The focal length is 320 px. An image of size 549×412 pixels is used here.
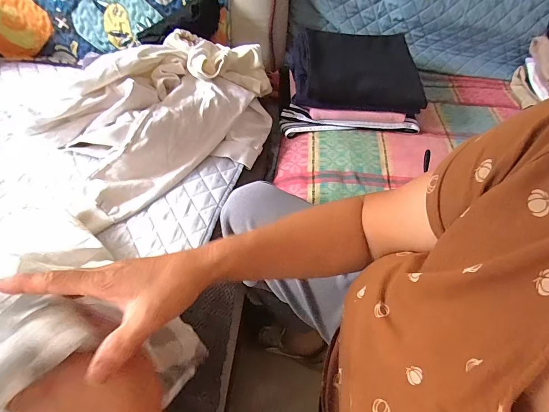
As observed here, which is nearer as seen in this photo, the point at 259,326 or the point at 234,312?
the point at 234,312

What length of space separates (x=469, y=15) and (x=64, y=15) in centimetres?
104.2

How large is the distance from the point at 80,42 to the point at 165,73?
450 millimetres

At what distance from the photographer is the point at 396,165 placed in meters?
0.674

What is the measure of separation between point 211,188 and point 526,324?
0.542 m

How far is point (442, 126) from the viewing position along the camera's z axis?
74.4 centimetres

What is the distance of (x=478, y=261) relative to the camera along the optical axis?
20.4 centimetres

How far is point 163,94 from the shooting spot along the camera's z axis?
2.131ft

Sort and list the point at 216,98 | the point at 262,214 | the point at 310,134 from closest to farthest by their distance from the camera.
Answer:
the point at 262,214 < the point at 216,98 < the point at 310,134

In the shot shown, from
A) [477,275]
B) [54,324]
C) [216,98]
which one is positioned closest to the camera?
[477,275]

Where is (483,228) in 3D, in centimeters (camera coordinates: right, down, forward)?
(14.5, 1.5, 20.8)

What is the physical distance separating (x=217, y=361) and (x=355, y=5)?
872 mm

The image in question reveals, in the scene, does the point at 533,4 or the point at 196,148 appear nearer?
the point at 196,148

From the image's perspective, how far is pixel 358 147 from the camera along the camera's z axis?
0.699 m

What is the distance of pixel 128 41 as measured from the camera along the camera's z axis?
89.3 cm

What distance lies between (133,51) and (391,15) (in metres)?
0.634

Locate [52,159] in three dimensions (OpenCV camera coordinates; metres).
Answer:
(-0.426, -0.091, 0.676)

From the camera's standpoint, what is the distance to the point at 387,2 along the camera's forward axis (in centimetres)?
79.7

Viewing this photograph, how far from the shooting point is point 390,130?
2.357 feet

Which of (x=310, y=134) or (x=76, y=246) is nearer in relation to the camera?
(x=76, y=246)

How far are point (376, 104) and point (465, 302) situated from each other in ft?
1.817

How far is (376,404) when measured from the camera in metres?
0.261

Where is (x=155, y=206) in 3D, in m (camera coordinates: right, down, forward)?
(-0.208, 0.000, 0.597)
